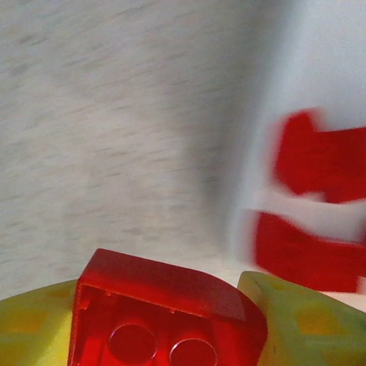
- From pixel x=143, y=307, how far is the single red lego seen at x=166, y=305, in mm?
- Estimated: 9 mm.
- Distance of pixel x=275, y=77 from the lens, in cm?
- Estimated at 20.2 cm.
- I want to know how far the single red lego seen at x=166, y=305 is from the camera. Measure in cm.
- Depth: 7.1 cm.
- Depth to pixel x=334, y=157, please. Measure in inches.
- Looks like 7.4 in.
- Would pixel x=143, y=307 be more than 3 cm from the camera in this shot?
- yes
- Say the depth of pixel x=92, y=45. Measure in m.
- The depth is 0.174 m.
